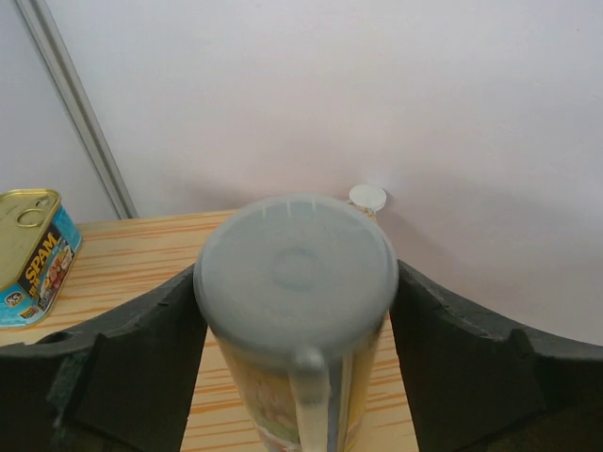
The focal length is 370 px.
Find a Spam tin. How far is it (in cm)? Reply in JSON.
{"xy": [33, 250], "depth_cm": 25.9}
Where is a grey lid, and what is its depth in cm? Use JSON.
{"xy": [296, 273], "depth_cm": 11.3}
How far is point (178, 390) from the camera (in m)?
0.107
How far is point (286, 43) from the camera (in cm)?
33.0
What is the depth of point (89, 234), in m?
0.329
